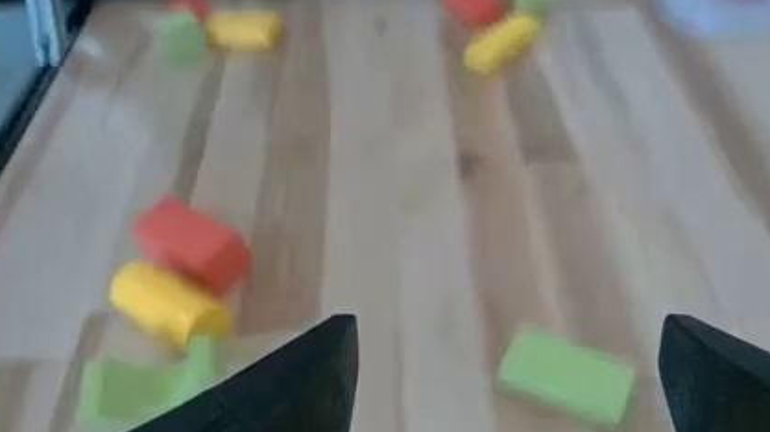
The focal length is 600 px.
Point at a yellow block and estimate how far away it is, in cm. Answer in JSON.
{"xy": [176, 311], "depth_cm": 30.8}
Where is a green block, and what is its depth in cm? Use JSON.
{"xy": [556, 372], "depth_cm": 28.9}
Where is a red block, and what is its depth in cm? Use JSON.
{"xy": [183, 239], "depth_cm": 33.5}
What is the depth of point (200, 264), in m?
0.32
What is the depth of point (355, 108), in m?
0.45
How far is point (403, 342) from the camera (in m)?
0.32
